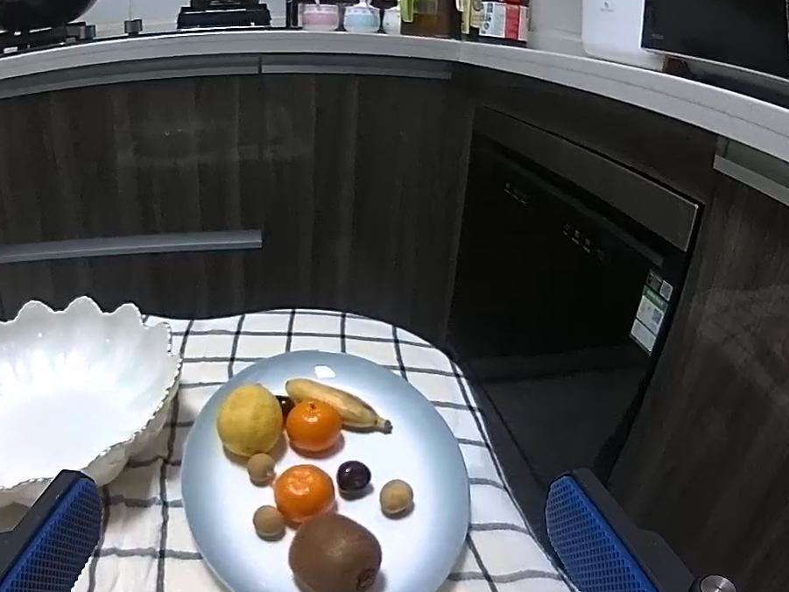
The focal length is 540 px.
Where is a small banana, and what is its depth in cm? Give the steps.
Pixel: (339, 404)
Opposite edges: (287, 380), (382, 427)
Size in pixels = sqrt((382 - 287)**2 + (427 - 380)**2) = 106 px
Physical size ~ 10.2 cm
Depth = focal length * physical size / size in pixels = 540 * 10.2 / 106 = 52.0 cm
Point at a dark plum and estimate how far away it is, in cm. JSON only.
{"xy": [353, 475], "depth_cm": 41.3}
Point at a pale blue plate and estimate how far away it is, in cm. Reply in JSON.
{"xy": [428, 413], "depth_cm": 48.3}
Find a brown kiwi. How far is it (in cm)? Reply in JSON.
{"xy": [334, 560], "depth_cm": 31.6}
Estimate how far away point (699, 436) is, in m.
0.441
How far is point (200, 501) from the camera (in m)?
0.399
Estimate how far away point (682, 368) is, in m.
0.470
